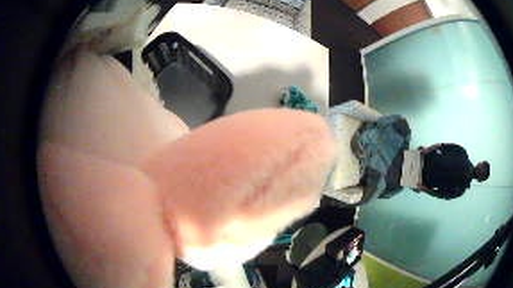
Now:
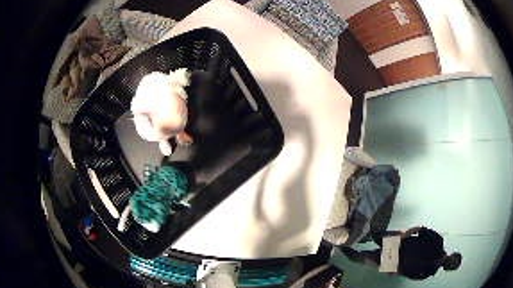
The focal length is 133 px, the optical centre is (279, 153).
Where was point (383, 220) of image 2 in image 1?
[398, 172]
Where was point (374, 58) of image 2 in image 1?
[363, 14]
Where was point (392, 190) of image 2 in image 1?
[402, 140]
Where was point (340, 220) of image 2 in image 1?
[353, 179]
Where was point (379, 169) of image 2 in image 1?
[386, 120]
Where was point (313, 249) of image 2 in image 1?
[314, 202]
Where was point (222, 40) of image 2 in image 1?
[177, 38]
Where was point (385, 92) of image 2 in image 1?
[380, 45]
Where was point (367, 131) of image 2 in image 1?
[371, 87]
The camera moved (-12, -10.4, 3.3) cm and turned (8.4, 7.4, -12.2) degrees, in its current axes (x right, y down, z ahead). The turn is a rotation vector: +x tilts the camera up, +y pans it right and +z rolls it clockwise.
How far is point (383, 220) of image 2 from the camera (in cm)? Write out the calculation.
Match in image 1: (398, 172)
Lens distortion: too large to triangulate
Depth by eye ≈ 100.2 cm
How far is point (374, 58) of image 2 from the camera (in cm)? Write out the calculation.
Match in image 1: (363, 14)
Lens distortion: too large to triangulate
Depth by eye ≈ 304.9 cm
